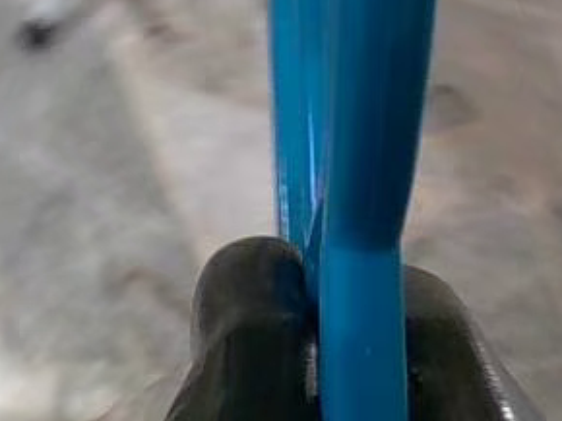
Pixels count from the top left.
Question: Say which is nearer to the lens: pixel (49, 264) or pixel (287, 206).
Answer: pixel (287, 206)

Question: Say which is nearer to the lens: pixel (367, 400) or pixel (169, 251).
Answer: pixel (367, 400)

Question: Say which is nearer to the lens: pixel (485, 4) or pixel (378, 313).
Answer: pixel (378, 313)

Question: Estimate how far from the lens pixel (68, 222) is. Use centimetres.
Answer: approx. 78.4cm

Question: Now find how far pixel (49, 264) is from pixel (378, 313). Use centimetres.
Answer: approx. 74.4cm

